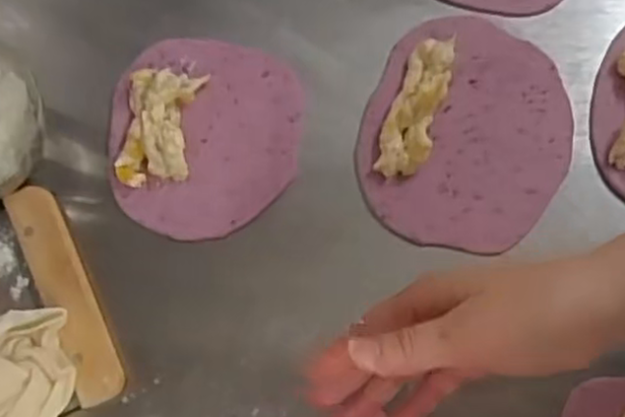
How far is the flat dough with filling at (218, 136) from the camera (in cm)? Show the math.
Edges: (205, 39), (205, 241)
True span: about 13.6 cm
Apparent span = 241 - 39 = 202 px
Focal length: about 720 px
Depth = focal length * true span / apparent span = 720 * 13.6 / 202 = 48.5 cm
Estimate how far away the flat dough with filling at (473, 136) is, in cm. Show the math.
Edges: (464, 15), (464, 253)
True span: about 16.0 cm
Apparent span = 253 - 15 = 238 px
Depth = focal length * true span / apparent span = 720 * 16.0 / 238 = 48.4 cm
